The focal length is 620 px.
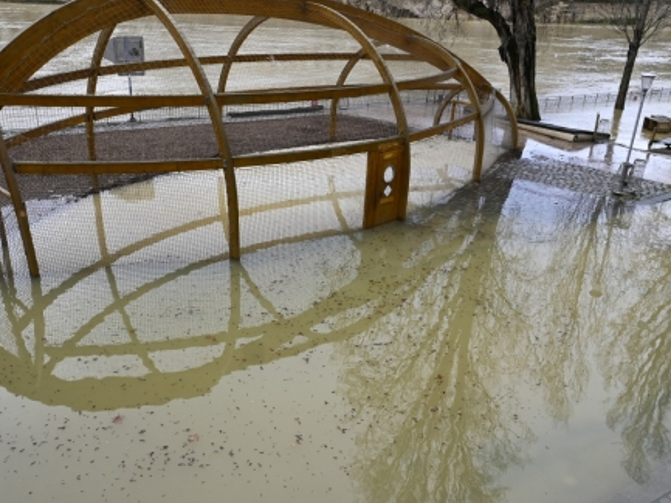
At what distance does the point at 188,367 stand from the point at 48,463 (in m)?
2.14

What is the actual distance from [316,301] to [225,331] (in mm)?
1644

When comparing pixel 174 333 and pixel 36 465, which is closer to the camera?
pixel 36 465

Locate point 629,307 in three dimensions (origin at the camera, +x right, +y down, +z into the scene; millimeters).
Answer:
(4690, 894, 9999)

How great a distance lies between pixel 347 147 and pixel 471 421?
6121 mm

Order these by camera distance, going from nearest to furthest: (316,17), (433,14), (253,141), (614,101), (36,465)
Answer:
1. (36,465)
2. (316,17)
3. (253,141)
4. (433,14)
5. (614,101)

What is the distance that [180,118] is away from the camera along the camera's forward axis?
20.5m

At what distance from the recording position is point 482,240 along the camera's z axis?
12.4 metres

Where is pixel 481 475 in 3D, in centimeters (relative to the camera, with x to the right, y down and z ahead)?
(149, 231, 634)

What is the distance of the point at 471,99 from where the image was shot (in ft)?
49.2

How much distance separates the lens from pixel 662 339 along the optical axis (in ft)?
29.9

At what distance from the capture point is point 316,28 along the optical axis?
58300 millimetres

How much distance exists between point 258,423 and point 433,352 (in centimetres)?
276

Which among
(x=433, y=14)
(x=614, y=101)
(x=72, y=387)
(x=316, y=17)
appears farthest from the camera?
(x=614, y=101)

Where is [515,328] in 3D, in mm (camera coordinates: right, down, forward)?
(2640, 1143, 9172)

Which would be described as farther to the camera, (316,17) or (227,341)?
(316,17)

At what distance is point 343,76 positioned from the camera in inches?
705

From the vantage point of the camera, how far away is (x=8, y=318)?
29.4 ft

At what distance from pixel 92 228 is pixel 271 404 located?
667 centimetres

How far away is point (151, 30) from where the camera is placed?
47457 mm

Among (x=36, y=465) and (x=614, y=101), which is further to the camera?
(x=614, y=101)

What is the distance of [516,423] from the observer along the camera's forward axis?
7.16m

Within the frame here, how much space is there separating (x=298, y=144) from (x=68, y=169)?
963cm
